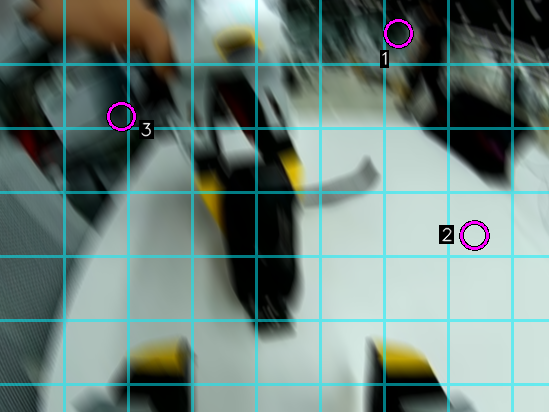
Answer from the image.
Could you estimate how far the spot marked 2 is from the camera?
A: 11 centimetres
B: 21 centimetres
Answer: B
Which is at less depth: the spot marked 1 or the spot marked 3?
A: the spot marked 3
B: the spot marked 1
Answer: A
